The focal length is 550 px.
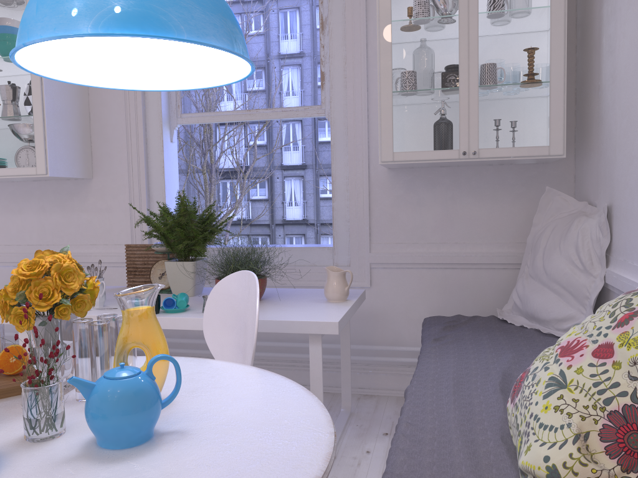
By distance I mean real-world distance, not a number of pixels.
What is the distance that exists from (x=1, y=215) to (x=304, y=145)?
3612 mm

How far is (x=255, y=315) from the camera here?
1715 mm

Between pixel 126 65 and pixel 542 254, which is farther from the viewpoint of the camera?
pixel 542 254

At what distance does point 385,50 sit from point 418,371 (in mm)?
1487

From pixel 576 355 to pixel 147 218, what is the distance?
6.63 feet

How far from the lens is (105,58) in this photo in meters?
1.56

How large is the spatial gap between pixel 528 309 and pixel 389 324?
2.68 ft

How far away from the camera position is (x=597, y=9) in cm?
236

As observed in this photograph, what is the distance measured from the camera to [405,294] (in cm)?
302

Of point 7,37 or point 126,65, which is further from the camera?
point 7,37

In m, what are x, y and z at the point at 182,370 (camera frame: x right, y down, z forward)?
(-0.37, 0.35, 1.48)

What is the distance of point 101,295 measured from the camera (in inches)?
96.3

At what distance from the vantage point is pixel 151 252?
2984 millimetres

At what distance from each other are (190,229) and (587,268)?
175cm

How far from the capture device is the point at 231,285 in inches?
76.1

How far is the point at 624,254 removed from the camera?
6.66 ft

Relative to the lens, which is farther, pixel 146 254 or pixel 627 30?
pixel 146 254

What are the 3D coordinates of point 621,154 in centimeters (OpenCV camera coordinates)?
(113, -31, 206)

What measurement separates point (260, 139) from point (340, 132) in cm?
368

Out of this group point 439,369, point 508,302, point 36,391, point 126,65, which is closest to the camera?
point 36,391

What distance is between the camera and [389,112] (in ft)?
8.44

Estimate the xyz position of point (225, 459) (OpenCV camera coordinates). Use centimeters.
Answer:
(-16, 38, 96)

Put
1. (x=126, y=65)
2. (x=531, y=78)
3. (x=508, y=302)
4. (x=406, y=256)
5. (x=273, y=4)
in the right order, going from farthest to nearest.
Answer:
1. (x=273, y=4)
2. (x=406, y=256)
3. (x=508, y=302)
4. (x=531, y=78)
5. (x=126, y=65)
